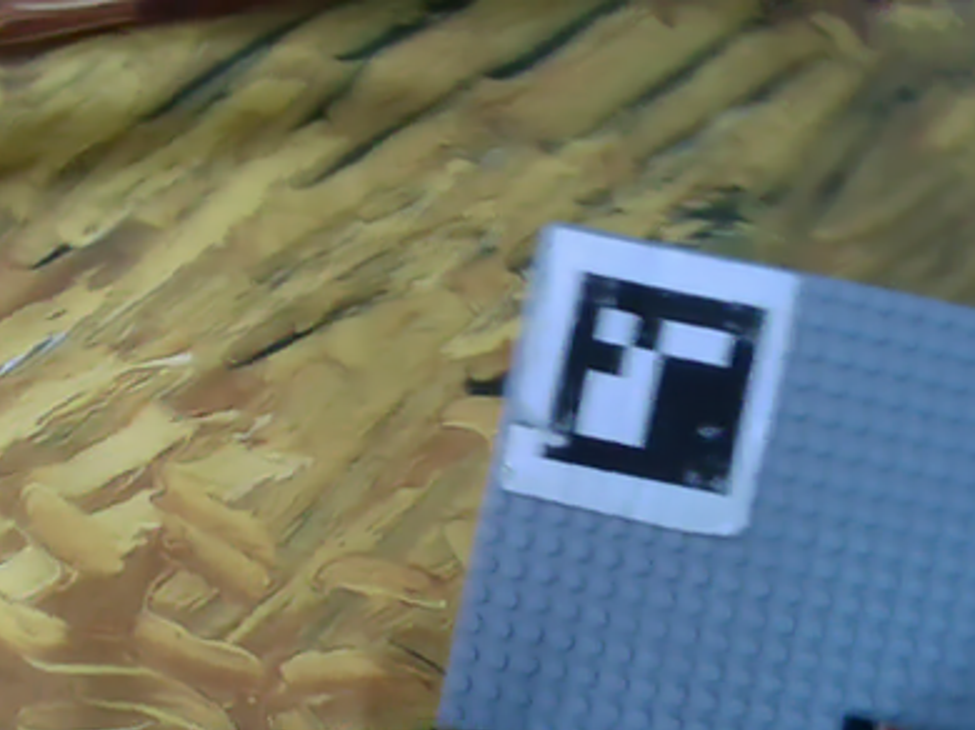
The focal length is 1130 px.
The true width of the black-and-white corner tag is 68mm.
The black-and-white corner tag has a depth from the camera of 294mm.
